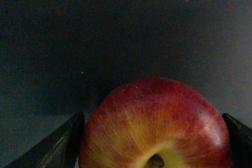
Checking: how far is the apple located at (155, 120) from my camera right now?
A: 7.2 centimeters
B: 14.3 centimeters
A
